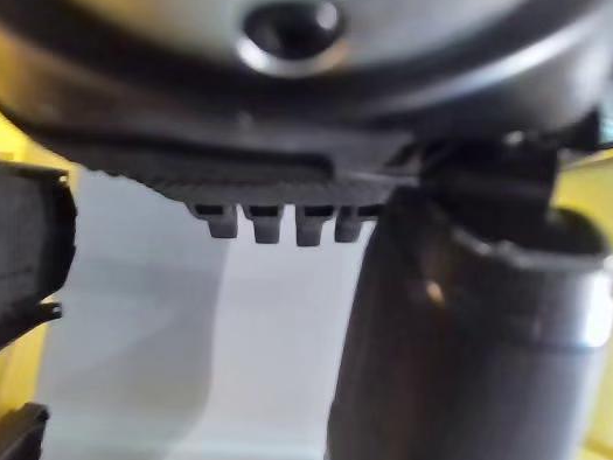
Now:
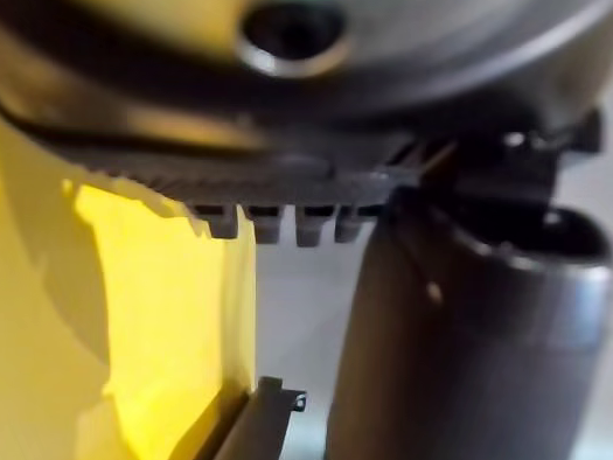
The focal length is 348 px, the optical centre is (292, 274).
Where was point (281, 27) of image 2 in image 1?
on the gripper
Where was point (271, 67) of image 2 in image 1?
moved
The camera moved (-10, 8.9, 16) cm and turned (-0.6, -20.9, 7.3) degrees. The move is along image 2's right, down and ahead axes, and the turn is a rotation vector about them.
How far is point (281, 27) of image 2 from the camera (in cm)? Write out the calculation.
Same point in image 1: it moves with the camera, so can't triangulate
Depth ≈ 4.2 cm
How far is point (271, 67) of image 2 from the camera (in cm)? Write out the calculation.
Same point in image 1: it moved, so can't triangulate
Depth ≈ 4.4 cm
